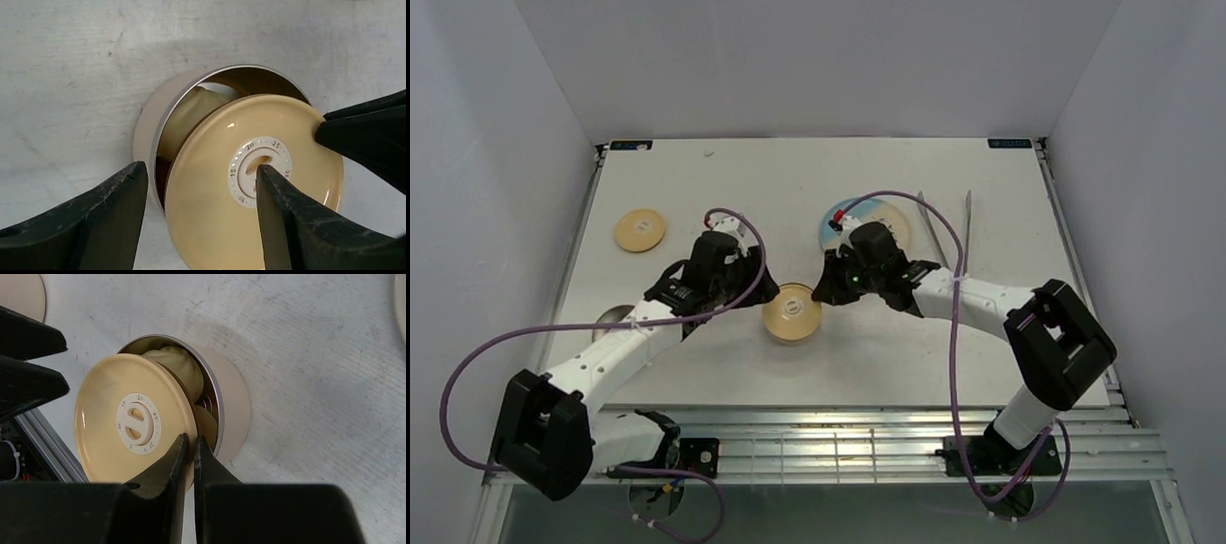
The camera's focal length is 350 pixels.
The steel tin located at (150, 122) sits 2.8 inches from the gripper's fingertips.
